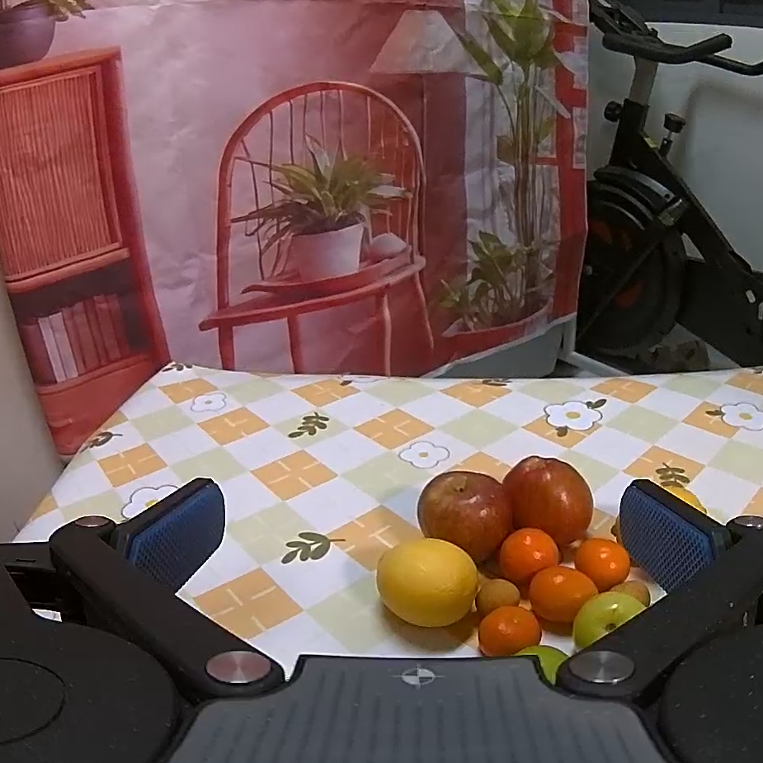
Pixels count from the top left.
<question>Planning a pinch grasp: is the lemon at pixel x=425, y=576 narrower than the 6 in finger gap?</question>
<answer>Yep.</answer>
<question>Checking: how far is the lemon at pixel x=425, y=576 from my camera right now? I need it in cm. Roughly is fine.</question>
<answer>34</answer>
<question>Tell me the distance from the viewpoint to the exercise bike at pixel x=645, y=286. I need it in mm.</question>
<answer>1503</answer>
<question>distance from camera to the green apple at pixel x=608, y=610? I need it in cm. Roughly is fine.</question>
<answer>31</answer>
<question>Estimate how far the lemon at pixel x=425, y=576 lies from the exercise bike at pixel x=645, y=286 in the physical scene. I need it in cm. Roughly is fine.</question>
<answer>132</answer>
